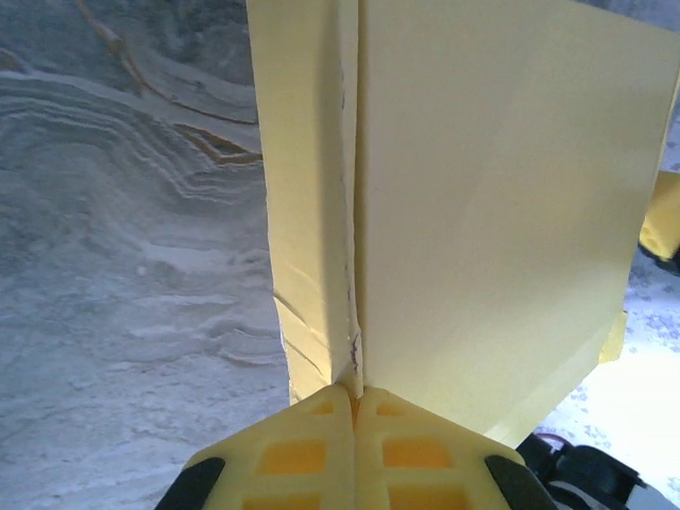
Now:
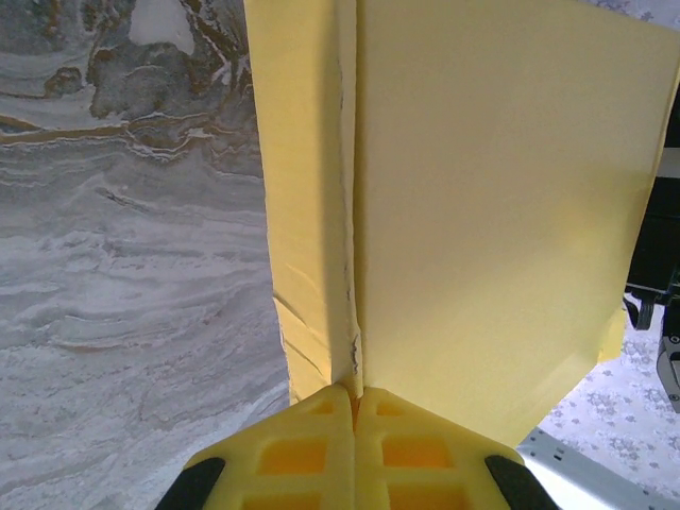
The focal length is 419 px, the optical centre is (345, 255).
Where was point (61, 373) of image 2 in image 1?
[222, 384]
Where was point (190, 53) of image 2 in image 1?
hidden
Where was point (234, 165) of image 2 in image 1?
hidden
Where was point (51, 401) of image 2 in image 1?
[210, 410]
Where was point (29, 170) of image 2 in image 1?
[232, 189]
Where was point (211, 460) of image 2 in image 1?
on the gripper
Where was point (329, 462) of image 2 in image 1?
on the gripper
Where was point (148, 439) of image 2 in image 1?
hidden
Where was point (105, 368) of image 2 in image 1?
[256, 384]
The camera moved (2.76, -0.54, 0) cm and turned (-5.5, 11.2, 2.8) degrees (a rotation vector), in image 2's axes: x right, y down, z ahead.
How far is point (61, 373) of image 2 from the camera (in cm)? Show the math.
In image 1: (222, 384)
Lens distortion: small
Corrected for the turn = (222, 384) rotated by (5.5, -11.2, -2.8) degrees = (137, 357)
Shift in x = 137 - 61 = 76 px
Pixels from centre = 137 - 345 = -208 px
Depth = (focal length * move right - pixels from centre * move ahead) / shift = (419 * 2.76 - (-208) * 0) / 76 = (1156.44 - 0) / 76 = 1156.44 / 76 = 15.2 cm
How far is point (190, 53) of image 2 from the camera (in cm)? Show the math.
In image 1: hidden, so can't triangulate
Estimated depth: about 13.2 cm
